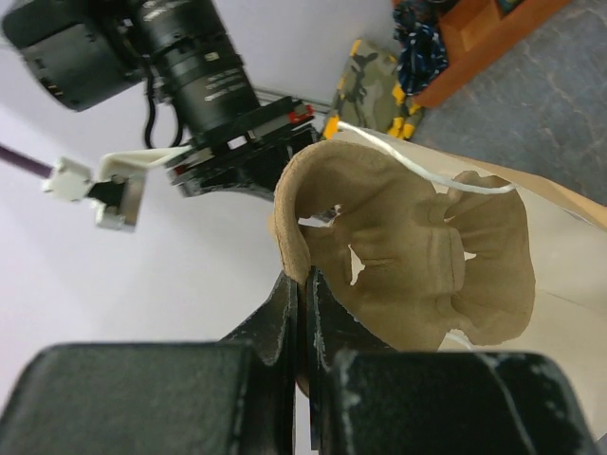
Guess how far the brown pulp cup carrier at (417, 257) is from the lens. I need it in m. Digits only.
0.182
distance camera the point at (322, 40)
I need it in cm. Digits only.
81.5
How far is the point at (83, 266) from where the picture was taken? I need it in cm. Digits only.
66.8
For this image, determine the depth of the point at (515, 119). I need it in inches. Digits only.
20.0
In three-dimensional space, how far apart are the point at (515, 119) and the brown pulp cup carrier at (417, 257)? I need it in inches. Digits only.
17.0
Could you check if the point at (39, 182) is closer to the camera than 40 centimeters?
No.
